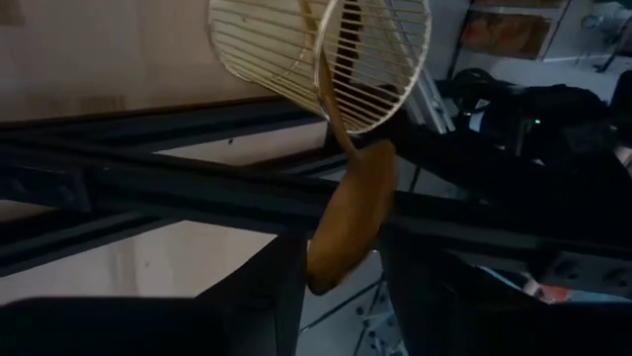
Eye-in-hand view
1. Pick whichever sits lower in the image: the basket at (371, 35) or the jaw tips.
the jaw tips
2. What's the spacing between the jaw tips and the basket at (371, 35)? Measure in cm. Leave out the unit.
19.0
